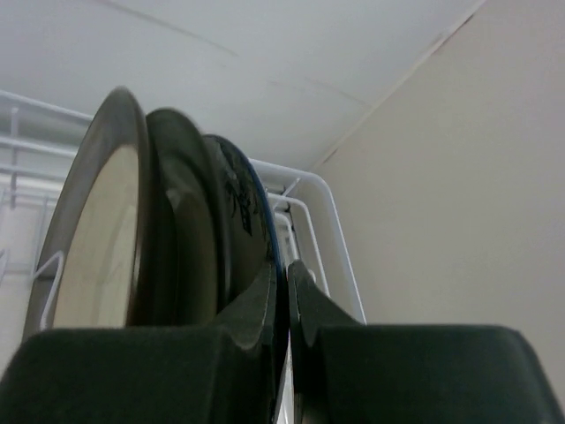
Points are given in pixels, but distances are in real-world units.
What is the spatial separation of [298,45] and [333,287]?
11.73 inches

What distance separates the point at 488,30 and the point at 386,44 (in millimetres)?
97

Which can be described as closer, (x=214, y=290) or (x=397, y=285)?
(x=214, y=290)

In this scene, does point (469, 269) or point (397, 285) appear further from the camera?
point (397, 285)

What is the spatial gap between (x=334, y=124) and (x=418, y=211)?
0.524 feet

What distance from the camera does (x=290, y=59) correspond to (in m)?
0.35

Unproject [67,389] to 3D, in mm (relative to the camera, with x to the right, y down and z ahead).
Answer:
(-20, 15, 30)

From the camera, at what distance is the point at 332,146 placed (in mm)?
493

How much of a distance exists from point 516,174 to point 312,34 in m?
0.23

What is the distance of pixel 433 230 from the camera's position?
36.5 centimetres

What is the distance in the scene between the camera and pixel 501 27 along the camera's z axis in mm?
325

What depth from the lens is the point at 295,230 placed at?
1.596 feet

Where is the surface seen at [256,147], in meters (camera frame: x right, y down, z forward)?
(-0.043, -0.091, 0.459)

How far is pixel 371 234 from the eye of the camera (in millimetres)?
430

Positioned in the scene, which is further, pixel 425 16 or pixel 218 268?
pixel 425 16

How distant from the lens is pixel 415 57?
0.38 m

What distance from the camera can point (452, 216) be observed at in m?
0.35
